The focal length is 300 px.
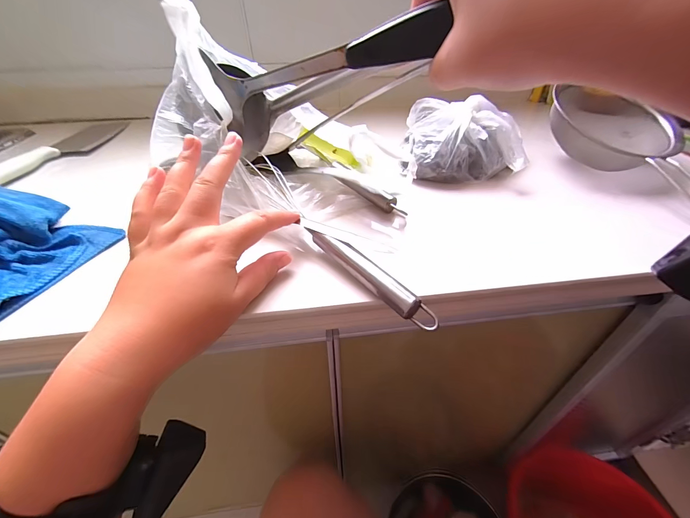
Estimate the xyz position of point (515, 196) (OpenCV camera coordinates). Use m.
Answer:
(0.195, -0.072, 0.347)

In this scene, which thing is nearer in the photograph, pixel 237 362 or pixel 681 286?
pixel 681 286

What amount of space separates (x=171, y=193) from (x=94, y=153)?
39.6cm

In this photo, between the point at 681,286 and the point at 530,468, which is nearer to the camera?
the point at 681,286

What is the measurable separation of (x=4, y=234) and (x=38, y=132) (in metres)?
0.428

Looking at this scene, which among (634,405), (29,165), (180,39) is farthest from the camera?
(634,405)

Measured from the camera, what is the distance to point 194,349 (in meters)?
0.191

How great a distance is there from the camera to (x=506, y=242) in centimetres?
28.7

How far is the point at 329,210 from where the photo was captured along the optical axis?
12.84 inches

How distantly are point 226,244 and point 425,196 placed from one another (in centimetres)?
24.1

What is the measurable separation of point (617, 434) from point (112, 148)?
3.866 feet

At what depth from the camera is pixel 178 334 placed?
17.8 cm

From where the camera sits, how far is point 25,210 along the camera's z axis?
0.890 ft

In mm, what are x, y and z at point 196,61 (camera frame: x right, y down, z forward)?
(-114, -152, 234)

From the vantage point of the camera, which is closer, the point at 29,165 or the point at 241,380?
the point at 29,165

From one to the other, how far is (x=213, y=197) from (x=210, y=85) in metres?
0.105

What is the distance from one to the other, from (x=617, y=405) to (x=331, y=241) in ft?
2.702

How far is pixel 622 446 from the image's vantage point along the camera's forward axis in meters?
0.683

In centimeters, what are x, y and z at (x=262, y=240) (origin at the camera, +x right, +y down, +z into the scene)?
(-7.8, -1.7, 28.6)

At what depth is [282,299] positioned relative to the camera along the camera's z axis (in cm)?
23.9

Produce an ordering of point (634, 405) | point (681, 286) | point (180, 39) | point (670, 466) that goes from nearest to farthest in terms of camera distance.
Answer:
point (681, 286), point (180, 39), point (634, 405), point (670, 466)

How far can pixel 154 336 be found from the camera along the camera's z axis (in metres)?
0.171

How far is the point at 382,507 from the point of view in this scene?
0.608 metres
